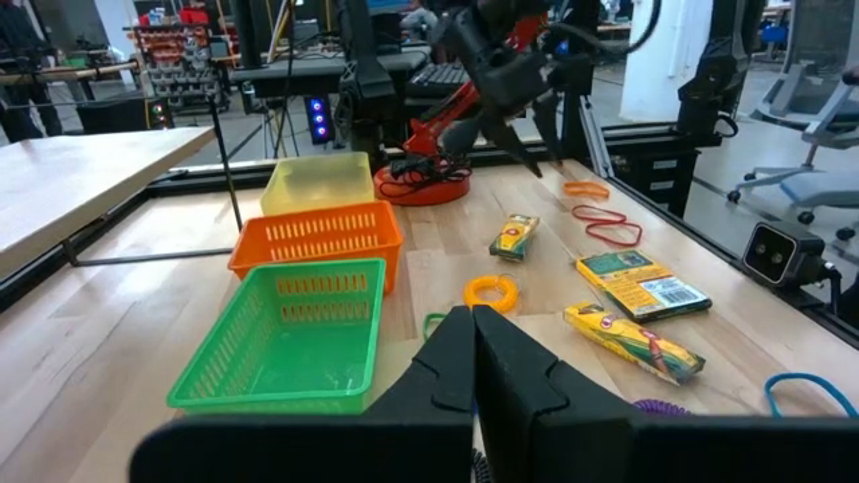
The green tray at <285, 357> — how far ahead of the fingertips along the approach axis?
Answer:
19.7 centimeters
How far ahead, along the approach direction, is the orange tray at <344, 232> from the gripper fingers?
Answer:
35.7 centimeters
What is the separation between the fingertips and the yellow crayon box at <661, 356>?
Answer:
24.1 centimeters
